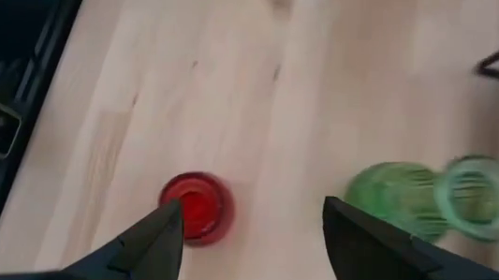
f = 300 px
the red vase at (195, 209) left-right offset from the gripper axis: 2.9 cm to the left
the red vase at (195, 209) forward separation from fingertips along the tool axis: 8.2 cm
